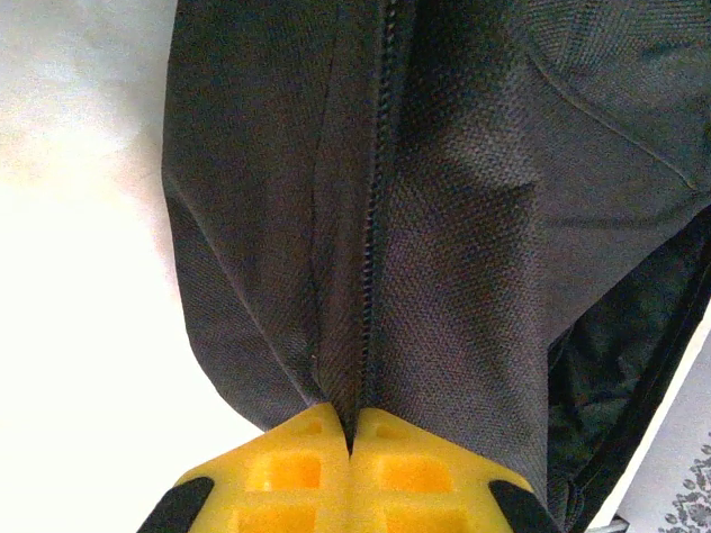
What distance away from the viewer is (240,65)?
0.121 metres

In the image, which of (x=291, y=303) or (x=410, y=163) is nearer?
(x=410, y=163)

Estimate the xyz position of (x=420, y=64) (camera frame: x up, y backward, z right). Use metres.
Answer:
(0.038, -0.083, 0.012)

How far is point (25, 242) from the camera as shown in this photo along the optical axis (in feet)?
0.494

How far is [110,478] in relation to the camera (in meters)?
0.194

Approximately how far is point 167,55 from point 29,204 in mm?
71

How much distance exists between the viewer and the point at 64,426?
6.93 inches

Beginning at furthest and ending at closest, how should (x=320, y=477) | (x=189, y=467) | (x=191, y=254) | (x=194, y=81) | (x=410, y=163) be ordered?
(x=189, y=467), (x=191, y=254), (x=194, y=81), (x=410, y=163), (x=320, y=477)

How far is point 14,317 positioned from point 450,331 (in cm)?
15.4

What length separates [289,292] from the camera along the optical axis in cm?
11.2

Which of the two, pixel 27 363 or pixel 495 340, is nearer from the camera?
pixel 495 340

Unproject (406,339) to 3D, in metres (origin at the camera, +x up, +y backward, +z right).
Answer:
(-0.017, -0.103, 0.012)

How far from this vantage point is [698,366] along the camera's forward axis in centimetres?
70.2

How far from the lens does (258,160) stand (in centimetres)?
12.1

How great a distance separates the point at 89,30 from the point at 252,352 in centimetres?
12.1

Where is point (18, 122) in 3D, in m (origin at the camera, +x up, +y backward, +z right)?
(0.047, -0.140, -0.109)

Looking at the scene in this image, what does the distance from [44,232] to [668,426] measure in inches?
34.03

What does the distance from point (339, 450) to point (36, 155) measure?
14.5cm

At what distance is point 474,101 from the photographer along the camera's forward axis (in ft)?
0.273

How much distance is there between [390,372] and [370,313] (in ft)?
0.102

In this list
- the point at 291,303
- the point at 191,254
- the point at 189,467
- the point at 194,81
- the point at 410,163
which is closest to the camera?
the point at 410,163

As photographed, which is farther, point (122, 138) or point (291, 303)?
point (122, 138)

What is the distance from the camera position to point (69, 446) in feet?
0.589
